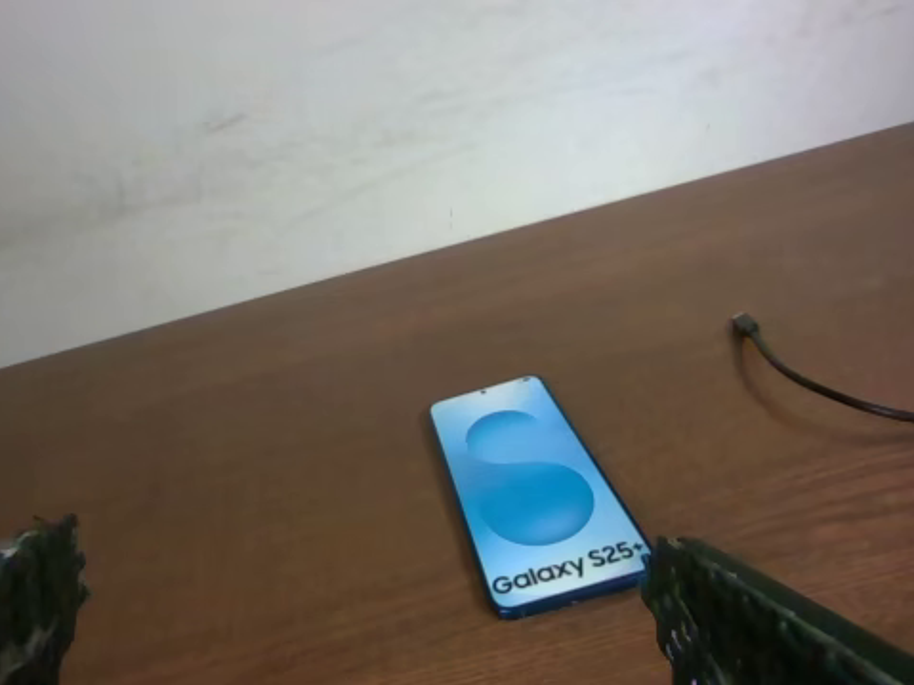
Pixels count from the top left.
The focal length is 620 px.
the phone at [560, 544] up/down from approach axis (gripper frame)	Down: 14 cm
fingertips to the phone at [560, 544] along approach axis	15 cm
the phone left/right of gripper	Right
